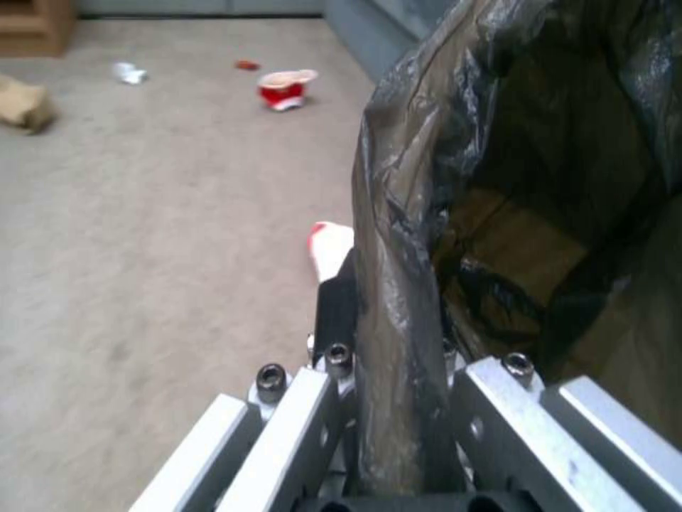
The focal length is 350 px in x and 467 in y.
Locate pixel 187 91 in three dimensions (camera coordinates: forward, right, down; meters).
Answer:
(1.004, -0.444, -0.364)

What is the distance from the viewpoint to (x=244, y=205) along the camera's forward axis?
27.90 inches

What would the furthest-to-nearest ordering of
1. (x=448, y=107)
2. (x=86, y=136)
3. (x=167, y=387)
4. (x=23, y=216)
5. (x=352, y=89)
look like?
(x=352, y=89) > (x=86, y=136) > (x=23, y=216) > (x=167, y=387) > (x=448, y=107)

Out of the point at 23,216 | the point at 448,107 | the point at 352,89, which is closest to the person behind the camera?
the point at 448,107

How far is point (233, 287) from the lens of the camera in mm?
579

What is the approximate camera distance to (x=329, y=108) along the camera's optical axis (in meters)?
1.018

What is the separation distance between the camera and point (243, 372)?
48.3 cm

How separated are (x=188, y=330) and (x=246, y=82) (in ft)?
2.424

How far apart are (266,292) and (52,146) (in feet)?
2.038

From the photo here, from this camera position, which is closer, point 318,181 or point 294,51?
point 318,181

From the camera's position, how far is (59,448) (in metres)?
0.401

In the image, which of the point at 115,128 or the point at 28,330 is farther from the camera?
the point at 115,128

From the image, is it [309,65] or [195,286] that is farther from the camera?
[309,65]

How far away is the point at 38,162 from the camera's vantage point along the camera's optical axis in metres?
0.750

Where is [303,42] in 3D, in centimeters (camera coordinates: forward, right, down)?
(134.3, -14.4, -62.8)

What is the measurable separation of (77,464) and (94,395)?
0.234 feet

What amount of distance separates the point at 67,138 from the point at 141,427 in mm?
668

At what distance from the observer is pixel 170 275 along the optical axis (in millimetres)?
580

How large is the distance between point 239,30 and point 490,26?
1.451 m

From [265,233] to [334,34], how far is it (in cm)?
101.5

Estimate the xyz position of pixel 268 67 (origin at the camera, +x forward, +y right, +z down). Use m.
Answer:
(1.165, -0.241, -0.482)

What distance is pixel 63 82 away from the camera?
3.189 feet

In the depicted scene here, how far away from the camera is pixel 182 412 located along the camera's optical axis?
43.8 centimetres
